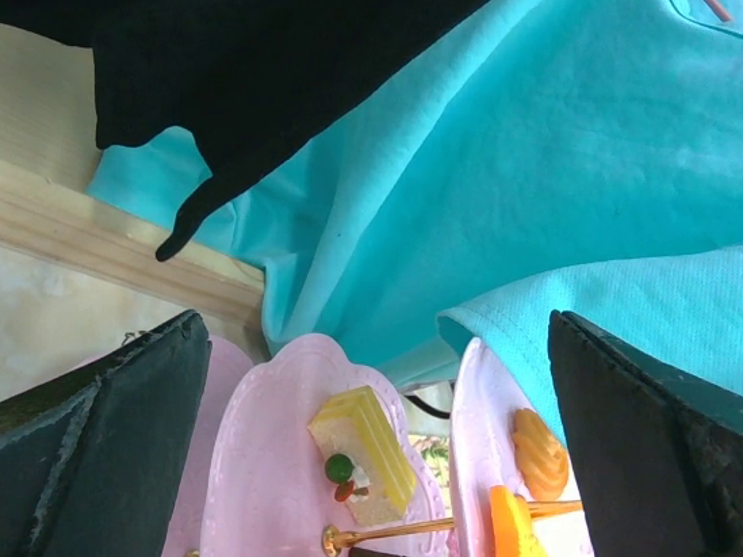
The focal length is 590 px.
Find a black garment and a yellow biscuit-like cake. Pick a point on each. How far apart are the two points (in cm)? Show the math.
Black garment: pixel (249, 22), depth ~ 26.3 cm
Yellow biscuit-like cake: pixel (540, 453), depth ~ 25.7 cm
Gap across the image ~ 23.2 cm
Depth gap = 26.3 - 25.7 = 0.6 cm
Straight-line distance = sqrt(gap across the image**2 + depth gap**2) = sqrt(23.2**2 + 0.6**2) = 23.2 cm
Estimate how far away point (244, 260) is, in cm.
41.5
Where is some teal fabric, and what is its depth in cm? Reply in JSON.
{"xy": [647, 166], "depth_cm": 28.4}
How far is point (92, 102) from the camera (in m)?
0.395
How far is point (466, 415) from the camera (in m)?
0.218
